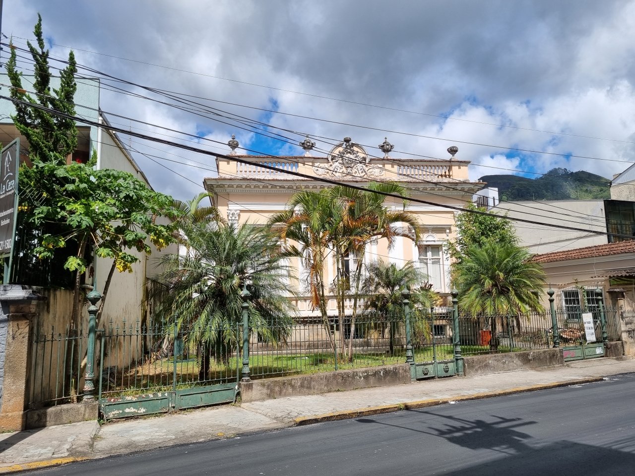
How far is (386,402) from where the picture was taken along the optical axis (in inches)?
375

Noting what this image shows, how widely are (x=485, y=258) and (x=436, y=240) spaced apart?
6.47m

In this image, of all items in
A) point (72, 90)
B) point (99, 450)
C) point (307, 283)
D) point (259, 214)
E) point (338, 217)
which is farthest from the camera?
point (259, 214)

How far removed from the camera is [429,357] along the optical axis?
43.2 ft

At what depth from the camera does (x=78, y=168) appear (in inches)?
344

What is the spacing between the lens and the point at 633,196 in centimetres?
2761

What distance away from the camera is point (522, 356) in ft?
44.9

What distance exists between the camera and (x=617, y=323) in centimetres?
1633

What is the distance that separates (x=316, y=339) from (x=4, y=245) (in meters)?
6.55

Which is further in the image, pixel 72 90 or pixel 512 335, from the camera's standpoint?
pixel 512 335

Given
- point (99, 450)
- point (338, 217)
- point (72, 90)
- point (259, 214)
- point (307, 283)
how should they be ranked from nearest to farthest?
point (99, 450) < point (72, 90) < point (338, 217) < point (307, 283) < point (259, 214)

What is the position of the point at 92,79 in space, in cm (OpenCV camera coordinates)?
(-571, -402, 1227)

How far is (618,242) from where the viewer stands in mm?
20156

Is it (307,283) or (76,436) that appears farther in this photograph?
(307,283)

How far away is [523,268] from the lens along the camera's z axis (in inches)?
573

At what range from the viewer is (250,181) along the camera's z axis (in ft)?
64.7

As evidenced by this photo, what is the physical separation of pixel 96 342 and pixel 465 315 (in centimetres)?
1105

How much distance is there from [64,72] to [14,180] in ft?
10.7

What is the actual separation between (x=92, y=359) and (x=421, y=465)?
19.9 ft

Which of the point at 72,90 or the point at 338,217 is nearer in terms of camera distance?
the point at 72,90

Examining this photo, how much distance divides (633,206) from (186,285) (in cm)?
2572

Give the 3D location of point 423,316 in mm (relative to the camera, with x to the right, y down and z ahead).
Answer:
(2888, 2144, 13188)

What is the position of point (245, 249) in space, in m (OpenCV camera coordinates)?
(-1.66, 0.27, 11.18)
